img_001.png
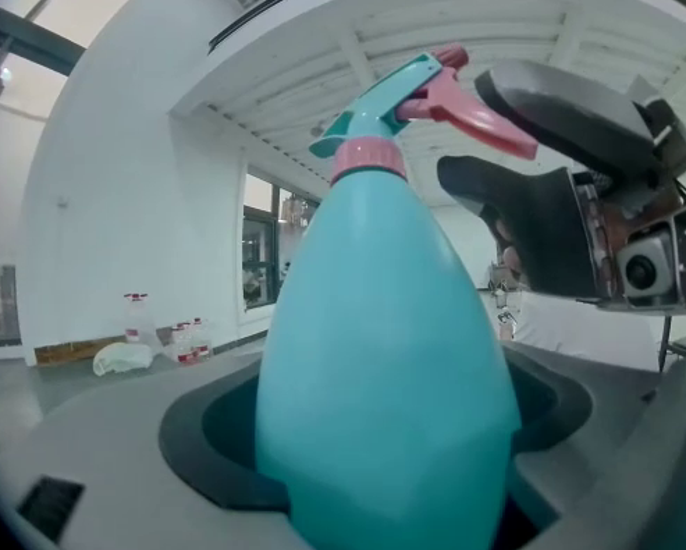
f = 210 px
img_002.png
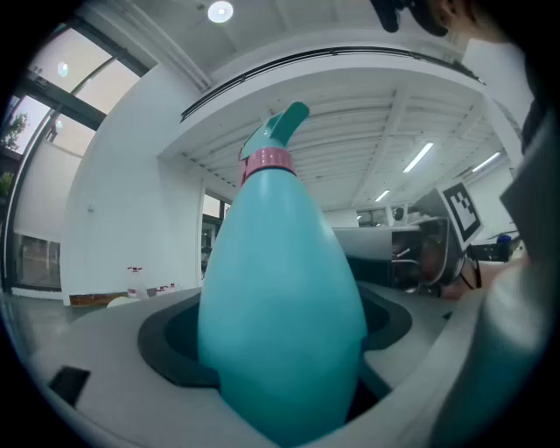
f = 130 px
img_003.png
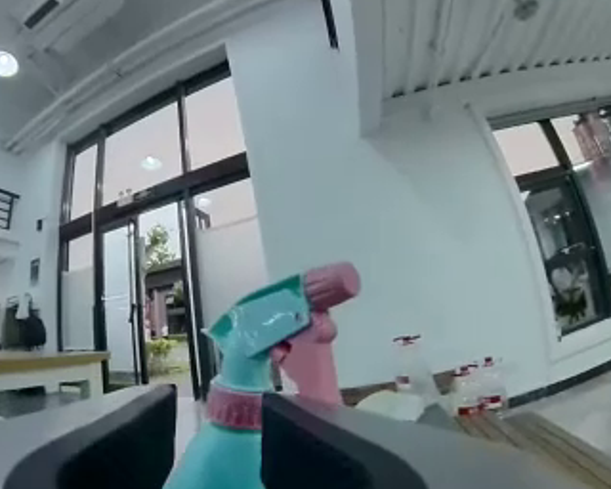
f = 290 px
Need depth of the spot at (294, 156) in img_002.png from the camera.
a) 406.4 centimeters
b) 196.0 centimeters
b)
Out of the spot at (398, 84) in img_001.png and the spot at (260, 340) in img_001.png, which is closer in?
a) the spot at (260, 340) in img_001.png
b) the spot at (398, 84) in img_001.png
b)
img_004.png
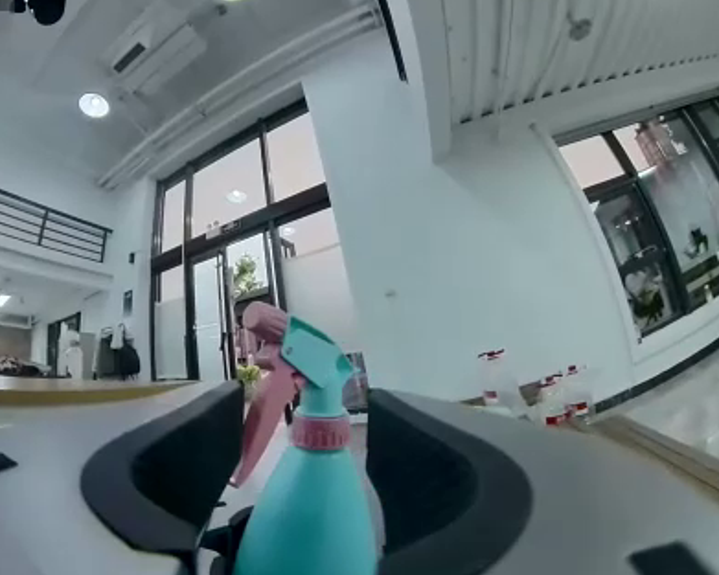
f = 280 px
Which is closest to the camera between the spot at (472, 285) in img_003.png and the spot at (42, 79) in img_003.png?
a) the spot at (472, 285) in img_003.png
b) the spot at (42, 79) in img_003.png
a)
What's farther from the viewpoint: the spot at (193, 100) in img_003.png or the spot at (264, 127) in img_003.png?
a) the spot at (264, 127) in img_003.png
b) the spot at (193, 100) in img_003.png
b)
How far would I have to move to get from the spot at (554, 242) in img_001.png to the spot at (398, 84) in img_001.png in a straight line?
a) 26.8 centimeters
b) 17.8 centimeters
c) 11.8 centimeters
b)
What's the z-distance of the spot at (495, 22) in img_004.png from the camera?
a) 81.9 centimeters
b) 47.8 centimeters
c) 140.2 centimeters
c)
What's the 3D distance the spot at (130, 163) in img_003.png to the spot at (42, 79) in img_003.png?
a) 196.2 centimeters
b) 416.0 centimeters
a)
